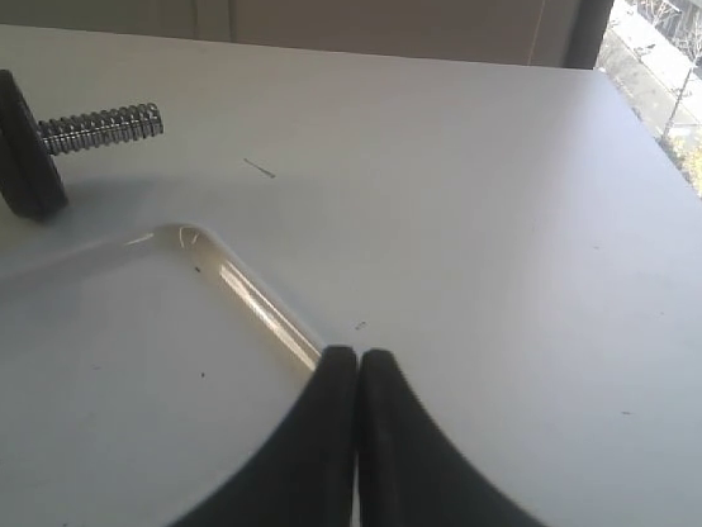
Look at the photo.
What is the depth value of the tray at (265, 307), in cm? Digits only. 38
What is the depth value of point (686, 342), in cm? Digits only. 37
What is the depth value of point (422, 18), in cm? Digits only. 85
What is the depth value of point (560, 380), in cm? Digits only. 34
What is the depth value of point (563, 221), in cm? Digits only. 46
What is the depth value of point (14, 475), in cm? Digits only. 29
